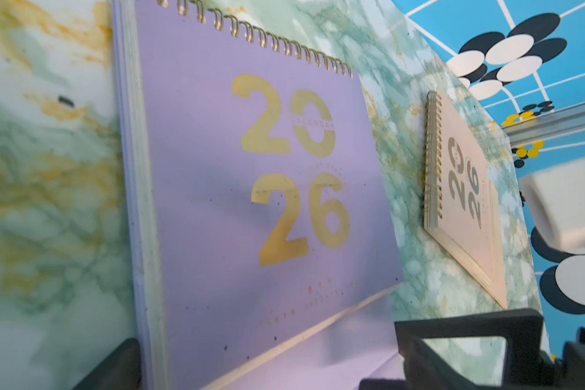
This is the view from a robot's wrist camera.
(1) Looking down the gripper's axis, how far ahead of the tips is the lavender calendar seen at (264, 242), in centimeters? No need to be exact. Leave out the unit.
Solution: 4
